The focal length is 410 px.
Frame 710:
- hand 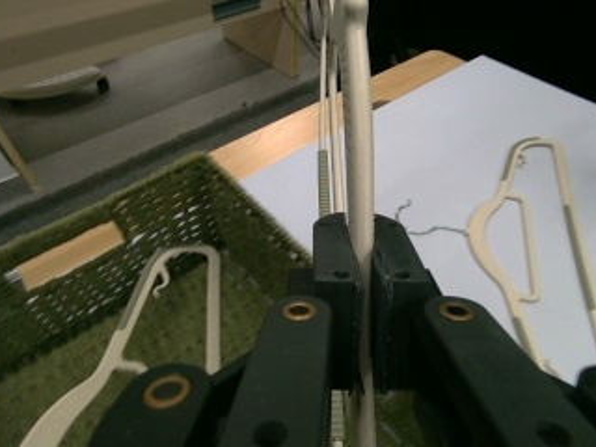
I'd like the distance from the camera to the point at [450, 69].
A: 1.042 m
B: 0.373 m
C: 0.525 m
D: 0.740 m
D
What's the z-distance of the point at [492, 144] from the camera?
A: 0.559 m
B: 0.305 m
A
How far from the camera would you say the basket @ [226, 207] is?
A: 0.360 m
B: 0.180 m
A
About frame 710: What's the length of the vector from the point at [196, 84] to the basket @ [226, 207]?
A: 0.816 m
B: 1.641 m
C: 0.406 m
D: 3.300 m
B
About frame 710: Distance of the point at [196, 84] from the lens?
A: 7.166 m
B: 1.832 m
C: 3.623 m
B
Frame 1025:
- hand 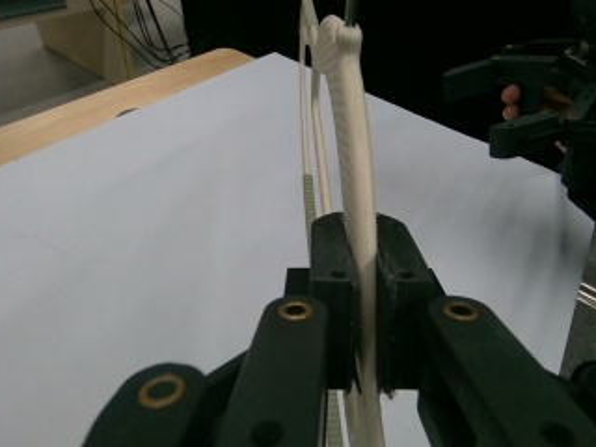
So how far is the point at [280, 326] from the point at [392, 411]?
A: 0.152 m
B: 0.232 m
B
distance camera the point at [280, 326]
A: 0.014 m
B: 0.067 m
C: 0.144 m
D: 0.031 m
B
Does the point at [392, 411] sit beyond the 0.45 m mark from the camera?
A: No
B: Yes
A
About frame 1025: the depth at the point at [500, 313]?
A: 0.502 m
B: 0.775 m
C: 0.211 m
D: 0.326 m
D
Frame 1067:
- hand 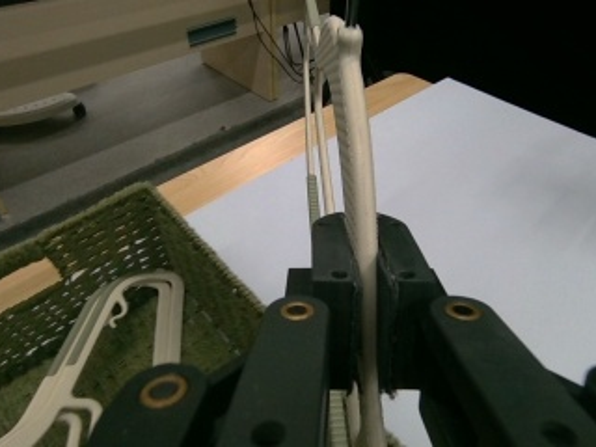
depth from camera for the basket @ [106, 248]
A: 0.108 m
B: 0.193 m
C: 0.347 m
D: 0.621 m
C
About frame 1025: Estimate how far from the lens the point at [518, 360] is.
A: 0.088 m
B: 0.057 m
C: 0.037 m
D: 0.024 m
B
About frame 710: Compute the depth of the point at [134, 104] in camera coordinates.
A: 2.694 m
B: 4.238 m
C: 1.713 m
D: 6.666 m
C
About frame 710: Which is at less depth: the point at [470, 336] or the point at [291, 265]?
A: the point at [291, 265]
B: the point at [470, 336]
B
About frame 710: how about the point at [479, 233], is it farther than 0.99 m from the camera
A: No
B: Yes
A
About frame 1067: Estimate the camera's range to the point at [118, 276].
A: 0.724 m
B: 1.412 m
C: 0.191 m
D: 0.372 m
D
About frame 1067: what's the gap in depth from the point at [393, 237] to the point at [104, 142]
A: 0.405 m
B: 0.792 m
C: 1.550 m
C
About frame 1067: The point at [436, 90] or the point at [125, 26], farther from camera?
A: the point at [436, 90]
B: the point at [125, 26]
B
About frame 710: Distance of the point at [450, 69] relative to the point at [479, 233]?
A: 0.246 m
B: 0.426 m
B
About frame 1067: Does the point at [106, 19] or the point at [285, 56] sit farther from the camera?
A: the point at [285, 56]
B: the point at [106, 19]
A
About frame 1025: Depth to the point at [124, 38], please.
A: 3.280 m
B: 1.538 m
B
